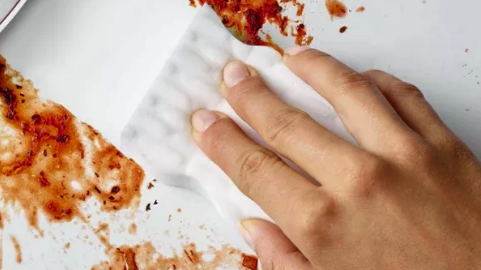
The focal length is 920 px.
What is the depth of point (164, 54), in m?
0.363
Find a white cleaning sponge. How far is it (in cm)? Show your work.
Location: (203, 90)
Edge pixels: (155, 176), (264, 47)
Apparent span = sqrt((264 - 155)^2 + (176 - 47)^2) = 169 px
Physical span ≈ 6.5 cm
Depth = focal length * physical span / apparent span = 920 * 6.5 / 169 = 35.4 cm
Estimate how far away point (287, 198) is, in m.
0.328
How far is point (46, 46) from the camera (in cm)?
36.2
